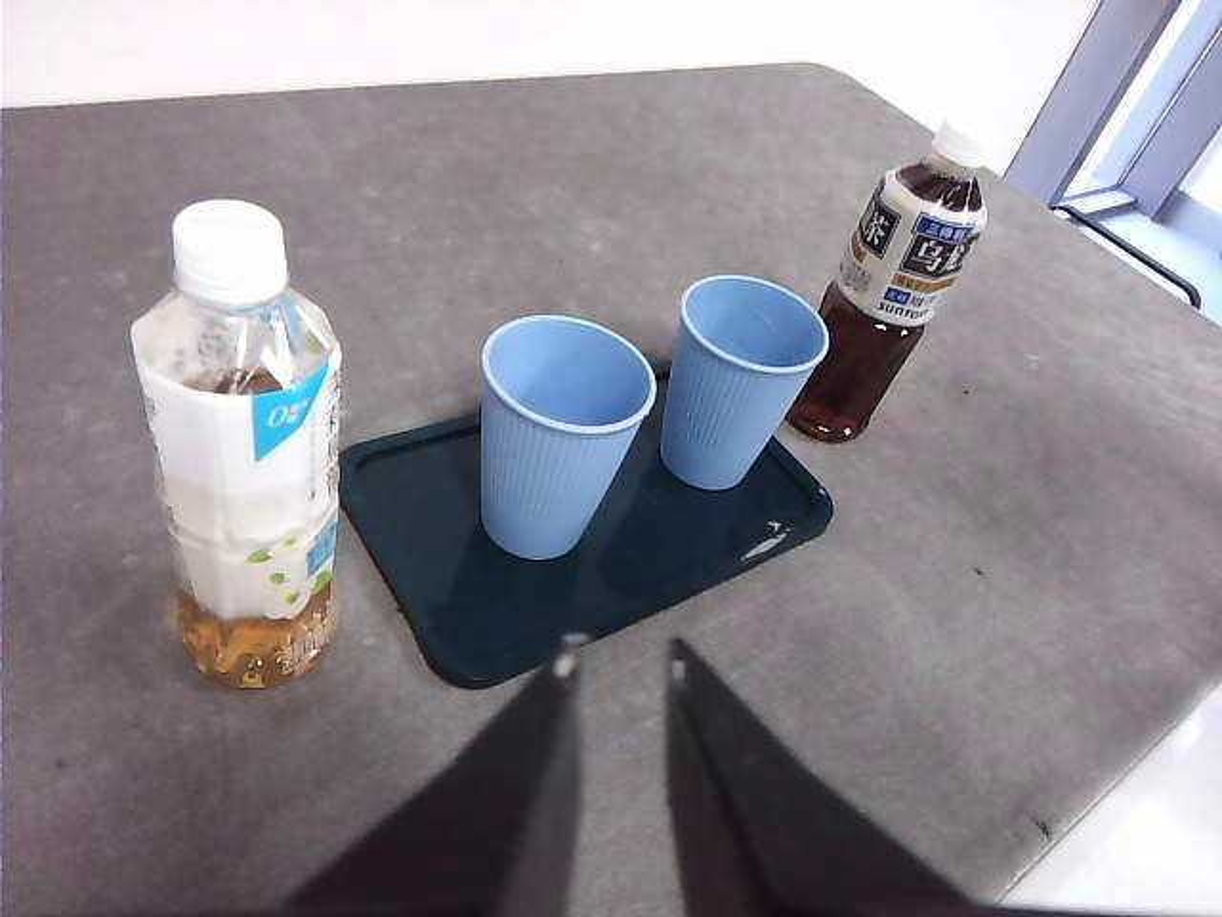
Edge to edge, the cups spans 7.3 cm.
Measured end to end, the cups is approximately 12.0 cm.
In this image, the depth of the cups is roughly 39.0 cm.
